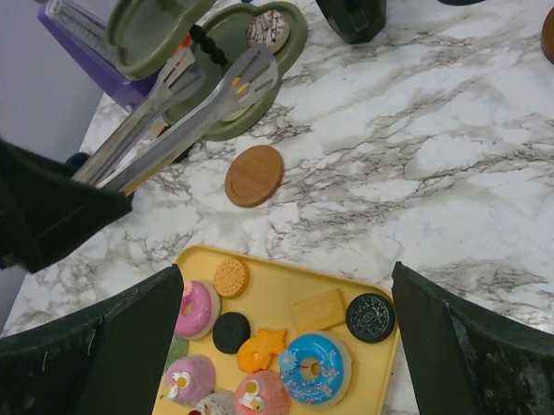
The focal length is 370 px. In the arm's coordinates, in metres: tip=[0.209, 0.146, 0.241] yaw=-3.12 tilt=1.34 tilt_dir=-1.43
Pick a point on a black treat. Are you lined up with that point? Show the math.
Black treat: pixel (370, 314)
Where the gripper would land, going straight down: (410, 343)
Gap right in the picture ≈ -0.030 m
Gap up in the picture ≈ 0.027 m
Picture right, in the arm's axes = (cos(yaw), sin(yaw)) = (cos(-3.12), sin(-3.12)) = (-1.000, -0.022)
Picture up, in the arm's axes = (-sin(yaw), cos(yaw)) = (0.022, -1.000)
Move = gap right · picture right + gap up · picture up = -0.030 · (-1.000, -0.022) + 0.027 · (0.022, -1.000) = (0.031, -0.026) m
New position = tip + move = (0.209, 0.146) + (0.031, -0.026) = (0.240, 0.120) m
Distance to move = √(0.031² + (-0.026)²) = 0.040 m
Lined up (within 0.02 m)? 0.040 ≥ 0.02, so no
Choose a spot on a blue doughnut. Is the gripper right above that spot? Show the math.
Blue doughnut: pixel (310, 389)
Where the gripper would land, going straight down: (410, 343)
Gap right in the picture ≈ -0.086 m
Gap up in the picture ≈ -0.037 m
Picture right, in the arm's axes = (cos(yaw), sin(yaw)) = (cos(-3.12), sin(-3.12)) = (-1.000, -0.022)
Picture up, in the arm's axes = (-sin(yaw), cos(yaw)) = (0.022, -1.000)
Move = gap right · picture right + gap up · picture up = -0.086 · (-1.000, -0.022) + (-0.037) · (0.022, -1.000) = (0.085, 0.039) m
New position = tip + move = (0.209, 0.146) + (0.085, 0.039) = (0.294, 0.185) m
Distance to move = √(0.085² + 0.039²) = 0.094 m
Lined up (within 0.02 m)? 0.094 ≥ 0.02, so no
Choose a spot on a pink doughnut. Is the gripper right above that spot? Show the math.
Pink doughnut: pixel (201, 304)
Where the gripper would land, going straight down: (410, 343)
Gap right in the picture ≈ -0.222 m
Gap up in the picture ≈ 0.054 m
Picture right, in the arm's axes = (cos(yaw), sin(yaw)) = (cos(-3.12), sin(-3.12)) = (-1.000, -0.022)
Picture up, in the arm's axes = (-sin(yaw), cos(yaw)) = (0.022, -1.000)
Move = gap right · picture right + gap up · picture up = -0.222 · (-1.000, -0.022) + 0.054 · (0.022, -1.000) = (0.223, -0.049) m
New position = tip + move = (0.209, 0.146) + (0.223, -0.049) = (0.432, 0.097) m
Distance to move = √(0.223² + (-0.049)²) = 0.228 m
Lined up (within 0.02 m)? 0.228 ≥ 0.02, so no
